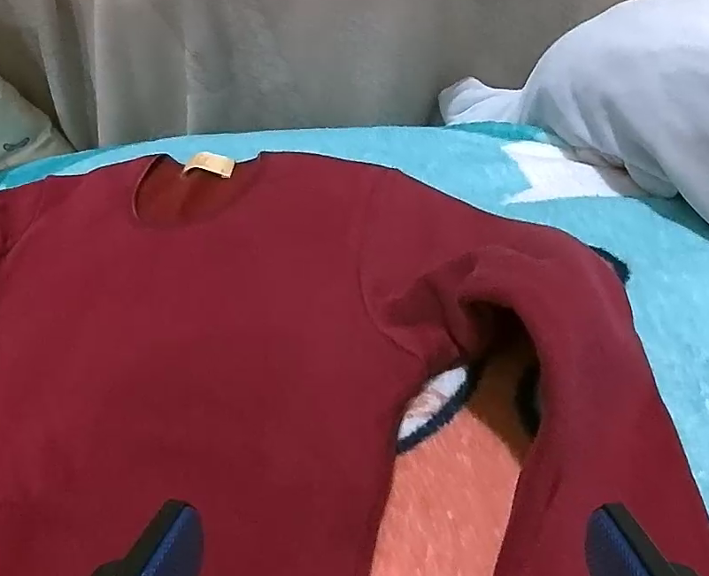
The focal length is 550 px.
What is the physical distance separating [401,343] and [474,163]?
19.3cm

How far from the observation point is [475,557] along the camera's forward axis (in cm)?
19.6

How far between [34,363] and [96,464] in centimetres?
10.1

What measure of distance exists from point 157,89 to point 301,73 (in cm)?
16.1

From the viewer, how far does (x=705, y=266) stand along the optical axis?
11.31 inches

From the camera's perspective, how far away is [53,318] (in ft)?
1.058

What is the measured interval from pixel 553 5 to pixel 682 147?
0.196 meters

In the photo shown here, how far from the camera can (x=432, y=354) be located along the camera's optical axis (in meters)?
0.263

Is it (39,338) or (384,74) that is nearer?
(39,338)

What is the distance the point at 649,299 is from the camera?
10.97 inches

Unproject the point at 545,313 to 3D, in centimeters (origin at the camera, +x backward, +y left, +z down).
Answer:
(-19.1, -7.0, 0.9)

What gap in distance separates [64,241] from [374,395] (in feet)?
0.943

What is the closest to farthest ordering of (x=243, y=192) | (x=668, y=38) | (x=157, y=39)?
(x=668, y=38) → (x=243, y=192) → (x=157, y=39)

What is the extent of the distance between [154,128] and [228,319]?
36.2 centimetres

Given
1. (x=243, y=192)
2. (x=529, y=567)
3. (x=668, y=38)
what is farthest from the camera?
(x=243, y=192)

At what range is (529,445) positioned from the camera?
23.1 cm

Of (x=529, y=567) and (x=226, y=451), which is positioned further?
(x=226, y=451)

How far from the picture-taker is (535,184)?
37.6cm

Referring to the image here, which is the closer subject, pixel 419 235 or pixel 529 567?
pixel 529 567

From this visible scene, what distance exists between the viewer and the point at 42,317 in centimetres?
32.6

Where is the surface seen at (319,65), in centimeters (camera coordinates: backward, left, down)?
(-47.8, 3.4, -20.8)

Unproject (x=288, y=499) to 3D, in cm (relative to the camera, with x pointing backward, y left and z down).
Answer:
(-21.8, 2.9, 8.9)

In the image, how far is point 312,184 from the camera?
0.389 metres
